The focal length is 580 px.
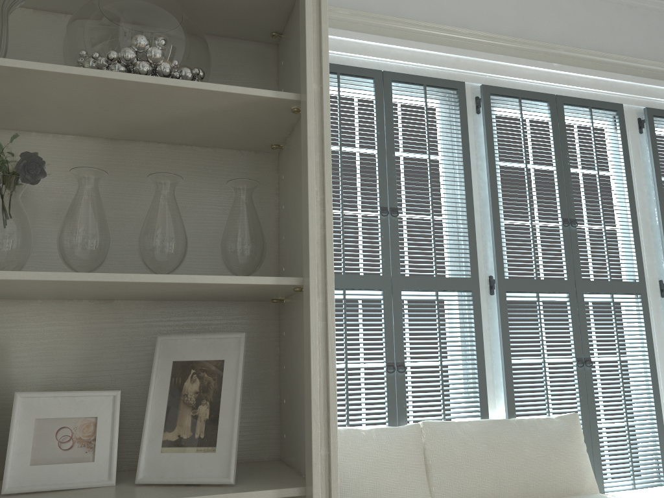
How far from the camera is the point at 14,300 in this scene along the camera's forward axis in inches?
51.9

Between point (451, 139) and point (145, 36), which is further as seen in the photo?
point (451, 139)

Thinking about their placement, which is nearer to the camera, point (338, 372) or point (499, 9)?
point (338, 372)

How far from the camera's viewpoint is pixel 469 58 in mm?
2827

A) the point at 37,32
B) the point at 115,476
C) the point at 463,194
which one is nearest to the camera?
the point at 115,476

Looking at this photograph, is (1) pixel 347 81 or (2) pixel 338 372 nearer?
(2) pixel 338 372

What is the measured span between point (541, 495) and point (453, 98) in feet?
5.99

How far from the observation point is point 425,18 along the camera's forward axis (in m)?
2.82

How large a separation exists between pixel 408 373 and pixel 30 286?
1.77 metres

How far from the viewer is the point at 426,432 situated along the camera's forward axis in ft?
7.64

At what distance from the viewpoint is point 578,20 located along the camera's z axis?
3.13 meters

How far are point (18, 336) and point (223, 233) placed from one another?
52cm

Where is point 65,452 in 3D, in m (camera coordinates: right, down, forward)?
(-0.54, 0.41, 1.16)

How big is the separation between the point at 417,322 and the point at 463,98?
3.66 ft

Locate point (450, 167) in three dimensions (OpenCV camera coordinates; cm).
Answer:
(57, -39, 276)

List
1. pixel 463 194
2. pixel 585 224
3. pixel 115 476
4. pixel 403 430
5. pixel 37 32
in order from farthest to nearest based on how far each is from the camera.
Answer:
pixel 585 224
pixel 463 194
pixel 403 430
pixel 37 32
pixel 115 476

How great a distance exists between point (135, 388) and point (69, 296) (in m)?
0.27

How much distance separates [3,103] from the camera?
1244mm

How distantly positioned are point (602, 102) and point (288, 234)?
2.34m

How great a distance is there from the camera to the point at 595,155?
2.96 meters

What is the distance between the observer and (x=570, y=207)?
2.84 m

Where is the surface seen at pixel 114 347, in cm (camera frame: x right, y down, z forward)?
(-52, 23, 136)

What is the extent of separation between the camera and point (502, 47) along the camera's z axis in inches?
115
